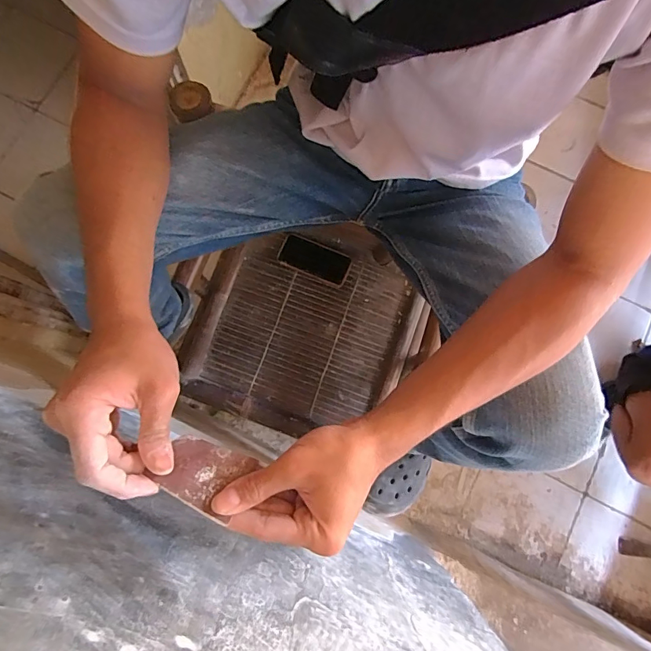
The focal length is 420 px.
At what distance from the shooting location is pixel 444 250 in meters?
0.460

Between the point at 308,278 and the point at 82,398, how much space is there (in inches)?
30.22

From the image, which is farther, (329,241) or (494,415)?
(329,241)

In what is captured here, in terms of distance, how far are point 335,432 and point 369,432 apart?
0.024 m

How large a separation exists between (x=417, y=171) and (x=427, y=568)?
2.336 ft

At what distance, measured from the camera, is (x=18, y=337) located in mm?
977

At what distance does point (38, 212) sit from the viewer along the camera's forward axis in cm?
37.2

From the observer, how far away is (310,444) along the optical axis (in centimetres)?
28.8

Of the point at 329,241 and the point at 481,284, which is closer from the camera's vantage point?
the point at 481,284

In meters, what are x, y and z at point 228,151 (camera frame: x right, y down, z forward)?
(-0.101, -0.182, 0.439)

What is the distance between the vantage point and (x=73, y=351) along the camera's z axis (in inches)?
47.66

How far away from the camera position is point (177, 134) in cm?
41.1

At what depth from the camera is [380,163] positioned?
443mm

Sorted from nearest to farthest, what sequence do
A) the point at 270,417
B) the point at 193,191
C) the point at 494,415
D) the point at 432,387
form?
1. the point at 432,387
2. the point at 494,415
3. the point at 193,191
4. the point at 270,417

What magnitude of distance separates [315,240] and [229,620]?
0.819 meters

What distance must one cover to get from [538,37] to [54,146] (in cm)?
192.3

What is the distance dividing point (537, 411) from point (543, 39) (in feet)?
0.857

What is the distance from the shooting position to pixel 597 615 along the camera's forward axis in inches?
43.09

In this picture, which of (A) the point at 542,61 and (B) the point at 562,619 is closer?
(A) the point at 542,61

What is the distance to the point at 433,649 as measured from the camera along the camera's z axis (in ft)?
1.517

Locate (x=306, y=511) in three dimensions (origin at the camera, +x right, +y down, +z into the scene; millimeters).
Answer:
(-13, 126, 286)

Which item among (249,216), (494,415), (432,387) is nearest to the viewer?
(432,387)

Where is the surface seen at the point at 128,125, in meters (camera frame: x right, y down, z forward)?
(-0.163, -0.166, 0.349)
